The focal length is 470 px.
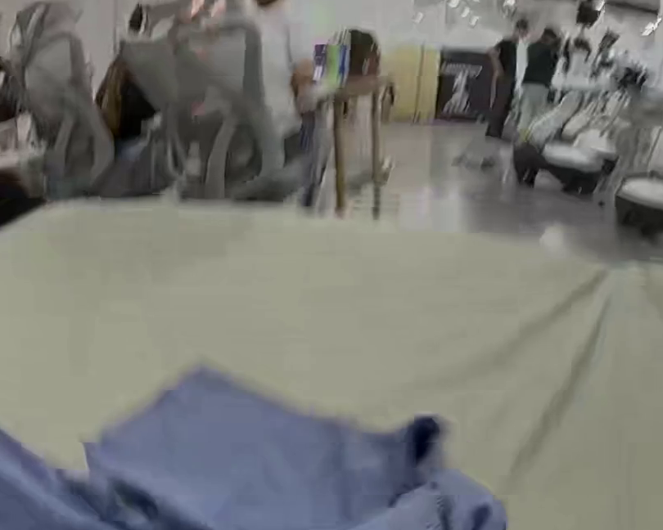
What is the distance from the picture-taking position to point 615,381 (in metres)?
0.42

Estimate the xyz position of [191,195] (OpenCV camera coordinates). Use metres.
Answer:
(-0.477, -0.236, 1.551)

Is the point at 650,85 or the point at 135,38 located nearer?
the point at 135,38

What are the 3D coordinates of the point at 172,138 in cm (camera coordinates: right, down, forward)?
(-54.8, -42.7, 152.2)

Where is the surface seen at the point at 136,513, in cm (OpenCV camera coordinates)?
(-15.3, 16.8, 29.5)

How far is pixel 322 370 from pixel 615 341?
0.36 meters

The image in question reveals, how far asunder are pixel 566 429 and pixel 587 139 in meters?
3.67

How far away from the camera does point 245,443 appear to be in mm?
374

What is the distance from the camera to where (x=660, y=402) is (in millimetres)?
381

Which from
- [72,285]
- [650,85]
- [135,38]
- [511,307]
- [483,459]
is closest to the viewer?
[483,459]

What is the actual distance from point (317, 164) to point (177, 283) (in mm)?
1148

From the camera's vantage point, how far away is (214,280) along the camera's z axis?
0.71m

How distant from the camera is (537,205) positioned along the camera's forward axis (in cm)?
304.7

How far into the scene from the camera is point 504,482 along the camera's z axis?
0.32 m

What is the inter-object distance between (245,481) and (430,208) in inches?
111.76

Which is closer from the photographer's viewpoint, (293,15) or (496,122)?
(293,15)

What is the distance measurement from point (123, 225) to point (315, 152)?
88.3 cm

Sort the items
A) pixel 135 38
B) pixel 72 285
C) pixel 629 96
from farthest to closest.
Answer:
pixel 629 96 → pixel 135 38 → pixel 72 285

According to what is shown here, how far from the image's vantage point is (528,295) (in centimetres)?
62.0

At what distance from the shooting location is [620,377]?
0.43 meters

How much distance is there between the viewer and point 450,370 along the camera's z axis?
0.47 m

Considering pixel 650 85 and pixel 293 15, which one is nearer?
pixel 293 15

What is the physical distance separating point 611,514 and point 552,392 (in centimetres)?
15.9
